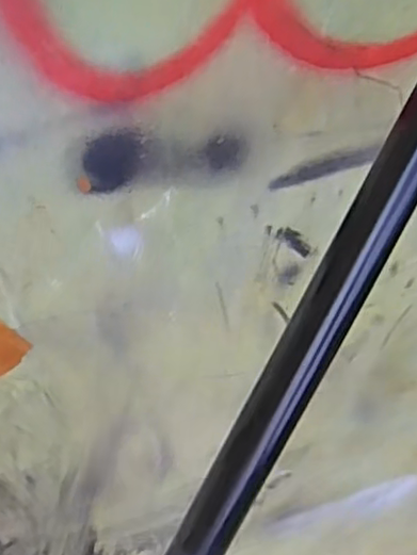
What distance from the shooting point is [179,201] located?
0.506 meters

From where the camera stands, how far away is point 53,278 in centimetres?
50.7

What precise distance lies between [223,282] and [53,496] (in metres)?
0.308

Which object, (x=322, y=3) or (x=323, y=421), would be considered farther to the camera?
(x=323, y=421)

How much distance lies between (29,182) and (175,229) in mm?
120

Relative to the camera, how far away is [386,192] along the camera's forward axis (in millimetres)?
357

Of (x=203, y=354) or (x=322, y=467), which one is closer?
(x=203, y=354)

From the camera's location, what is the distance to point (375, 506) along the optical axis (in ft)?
3.337

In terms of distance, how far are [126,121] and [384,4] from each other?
180 mm

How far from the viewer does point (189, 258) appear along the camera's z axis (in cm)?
54.4

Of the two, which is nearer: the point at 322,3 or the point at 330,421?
the point at 322,3

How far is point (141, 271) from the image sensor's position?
1.750 ft

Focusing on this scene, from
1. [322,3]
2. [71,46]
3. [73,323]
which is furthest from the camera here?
[73,323]

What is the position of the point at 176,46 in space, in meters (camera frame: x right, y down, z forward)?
(-0.020, -0.139, 0.427)

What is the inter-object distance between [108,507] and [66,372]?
0.858ft

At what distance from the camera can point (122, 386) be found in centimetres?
61.3

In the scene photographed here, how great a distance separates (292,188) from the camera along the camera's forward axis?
54.0cm

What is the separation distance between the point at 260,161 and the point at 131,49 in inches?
5.31

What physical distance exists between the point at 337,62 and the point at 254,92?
5.9 cm

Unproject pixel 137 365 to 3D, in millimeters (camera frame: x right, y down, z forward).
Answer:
(-63, 78, 600)

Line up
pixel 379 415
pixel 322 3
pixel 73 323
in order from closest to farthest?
pixel 322 3
pixel 73 323
pixel 379 415

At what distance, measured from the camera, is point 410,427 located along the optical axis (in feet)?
2.852

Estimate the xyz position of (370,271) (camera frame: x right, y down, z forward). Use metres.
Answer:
(0.080, -0.003, 0.353)
